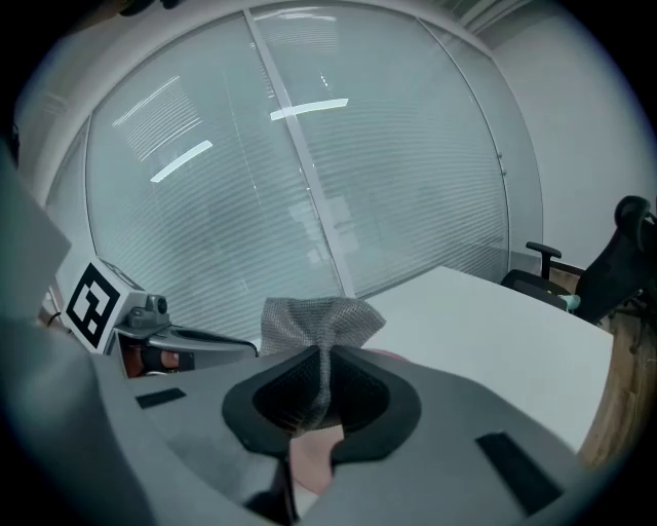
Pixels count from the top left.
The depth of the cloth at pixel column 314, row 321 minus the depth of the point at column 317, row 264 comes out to -37.0 cm.
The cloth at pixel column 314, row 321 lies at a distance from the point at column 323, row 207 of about 38.4 cm.
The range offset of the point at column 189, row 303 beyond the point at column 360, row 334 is 32.5 cm.
